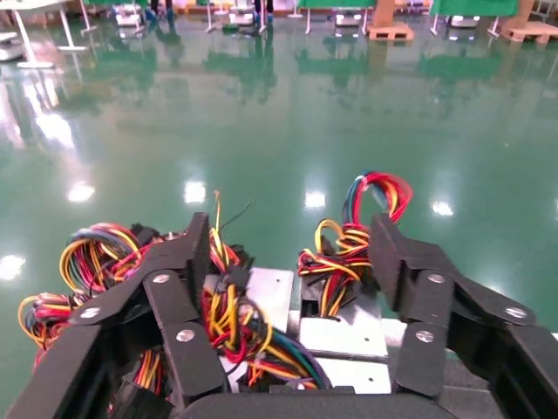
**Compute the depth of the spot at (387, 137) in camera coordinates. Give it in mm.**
Approximately 2756 mm.

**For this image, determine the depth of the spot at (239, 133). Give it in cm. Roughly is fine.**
Its depth is about 279 cm.

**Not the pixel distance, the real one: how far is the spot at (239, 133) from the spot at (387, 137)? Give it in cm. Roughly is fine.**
Somewhere around 107 cm.

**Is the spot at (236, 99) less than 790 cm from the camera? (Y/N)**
Y.

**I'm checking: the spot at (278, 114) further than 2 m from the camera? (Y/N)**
Y.

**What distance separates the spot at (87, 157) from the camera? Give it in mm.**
I'd say 2511 mm.

